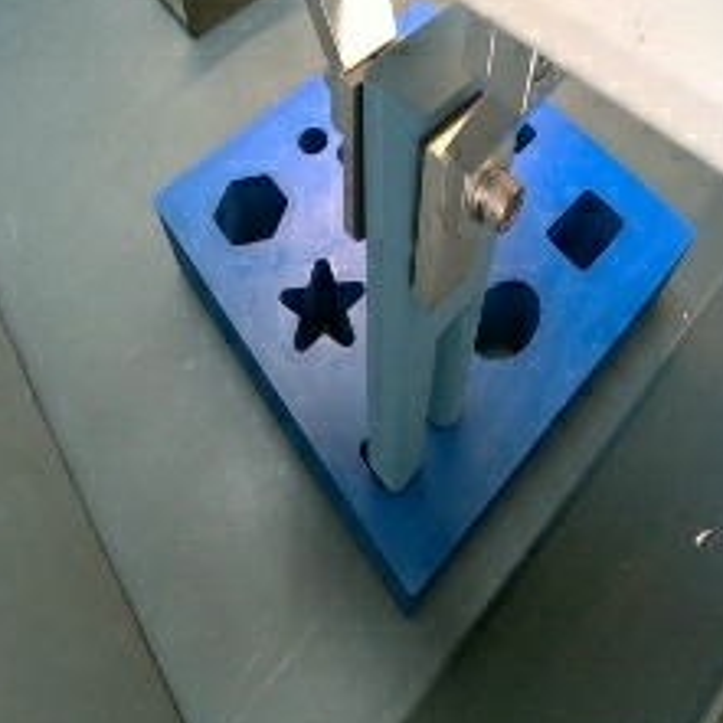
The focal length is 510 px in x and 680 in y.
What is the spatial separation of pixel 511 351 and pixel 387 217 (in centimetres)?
19.7

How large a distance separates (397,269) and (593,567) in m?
0.13

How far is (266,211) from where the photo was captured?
0.33 meters

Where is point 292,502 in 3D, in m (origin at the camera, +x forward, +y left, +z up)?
(0.287, 0.038, -0.058)

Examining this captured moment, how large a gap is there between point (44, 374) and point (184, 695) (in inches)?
6.90

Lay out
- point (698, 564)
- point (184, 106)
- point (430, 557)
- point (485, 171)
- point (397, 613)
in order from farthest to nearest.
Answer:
point (184, 106) > point (397, 613) > point (430, 557) > point (698, 564) > point (485, 171)

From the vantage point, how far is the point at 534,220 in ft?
0.96

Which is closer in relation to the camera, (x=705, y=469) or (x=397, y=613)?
(x=705, y=469)

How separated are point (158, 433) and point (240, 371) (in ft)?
0.18

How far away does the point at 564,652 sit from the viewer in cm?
18.2

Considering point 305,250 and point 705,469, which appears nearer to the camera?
point 705,469

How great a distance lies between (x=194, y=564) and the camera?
0.905 feet

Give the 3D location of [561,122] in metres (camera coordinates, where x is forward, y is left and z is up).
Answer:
(0.322, -0.128, 0.115)

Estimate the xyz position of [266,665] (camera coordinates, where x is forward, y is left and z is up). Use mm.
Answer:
(256, 47, -113)

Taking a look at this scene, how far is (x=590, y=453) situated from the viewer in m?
0.29

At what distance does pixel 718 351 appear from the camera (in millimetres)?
256

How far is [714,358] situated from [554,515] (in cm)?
10.1

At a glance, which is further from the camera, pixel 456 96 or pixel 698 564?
pixel 698 564

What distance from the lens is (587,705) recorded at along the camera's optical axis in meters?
0.15

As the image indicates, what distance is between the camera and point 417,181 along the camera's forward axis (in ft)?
0.41

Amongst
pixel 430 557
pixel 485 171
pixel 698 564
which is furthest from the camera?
pixel 430 557

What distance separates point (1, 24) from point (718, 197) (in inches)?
23.79

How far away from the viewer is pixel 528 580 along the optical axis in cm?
24.8
